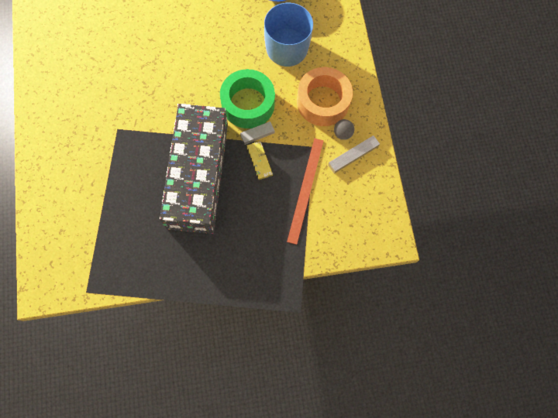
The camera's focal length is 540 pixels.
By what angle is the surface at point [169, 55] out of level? Roughly 0°.
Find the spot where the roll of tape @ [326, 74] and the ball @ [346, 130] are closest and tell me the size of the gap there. Roughly 6 millimeters.
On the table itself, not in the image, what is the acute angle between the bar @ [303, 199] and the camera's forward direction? Roughly 10°.
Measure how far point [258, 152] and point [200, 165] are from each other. Roughly 141 millimeters.
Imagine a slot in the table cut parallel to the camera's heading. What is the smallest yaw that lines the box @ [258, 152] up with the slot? Roughly 24°.
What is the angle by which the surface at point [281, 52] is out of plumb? Roughly 1°.
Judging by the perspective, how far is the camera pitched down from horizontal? Roughly 74°.
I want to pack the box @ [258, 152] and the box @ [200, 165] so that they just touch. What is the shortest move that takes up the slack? Roughly 46 millimeters.
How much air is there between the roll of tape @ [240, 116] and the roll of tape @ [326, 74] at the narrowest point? Roughly 48 millimeters.
